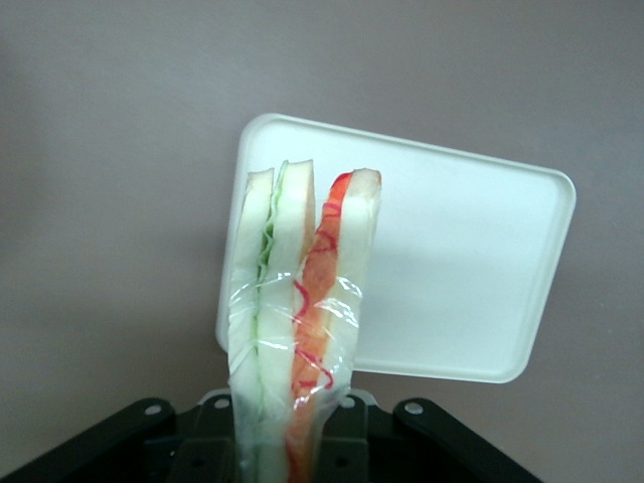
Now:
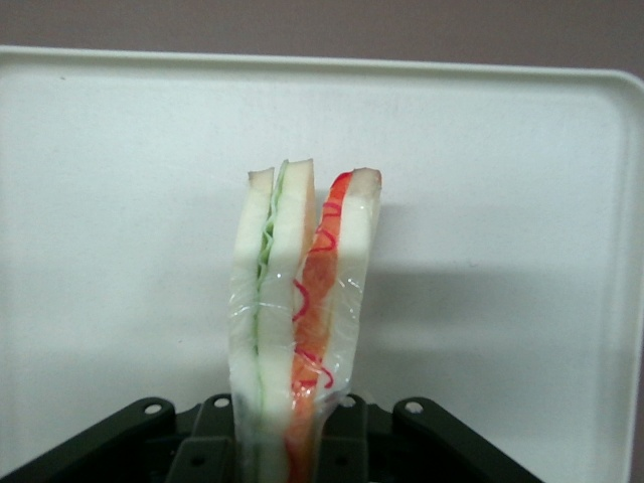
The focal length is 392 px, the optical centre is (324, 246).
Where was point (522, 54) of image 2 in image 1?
[523, 154]
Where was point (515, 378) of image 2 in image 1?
[488, 312]
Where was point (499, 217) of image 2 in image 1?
[496, 232]
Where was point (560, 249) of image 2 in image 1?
[521, 252]
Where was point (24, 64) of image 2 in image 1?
[282, 121]
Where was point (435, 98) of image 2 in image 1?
[478, 169]
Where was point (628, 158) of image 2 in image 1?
[561, 212]
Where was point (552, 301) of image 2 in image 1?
[512, 277]
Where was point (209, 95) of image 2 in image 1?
[370, 151]
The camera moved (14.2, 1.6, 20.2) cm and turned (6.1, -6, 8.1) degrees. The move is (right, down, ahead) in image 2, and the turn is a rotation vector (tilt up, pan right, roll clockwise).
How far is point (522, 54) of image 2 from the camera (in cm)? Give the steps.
Same point in image 1: (523, 154)
Lens distortion: small
Without the rotation = (523, 154) rotated by (-6.1, 6, -8.1) degrees = (559, 162)
Shift in y = 162 - 54 = 108 px
Pixels from centre = 162 - 246 = -84 px
Depth = (focal length * move down - pixels from centre * move ahead) / shift = (392 * 1.6 - (-84) * 20.2) / 108 = (627.2 - (-1696.8)) / 108 = 2324 / 108 = 21.5 cm
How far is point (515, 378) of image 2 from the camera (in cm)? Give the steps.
Same point in image 1: (488, 312)
Lens distortion: small
Without the rotation = (488, 312) rotated by (-6.1, 6, -8.1) degrees = (554, 332)
Shift in y = 332 - 378 = -46 px
Pixels from centre = 332 - 246 = 86 px
Depth = (focal length * move down - pixels from centre * move ahead) / shift = (392 * 1.6 - 86 * 20.2) / (-46) = (627.2 - 1737.2) / (-46) = -1110 / (-46) = 24.1 cm
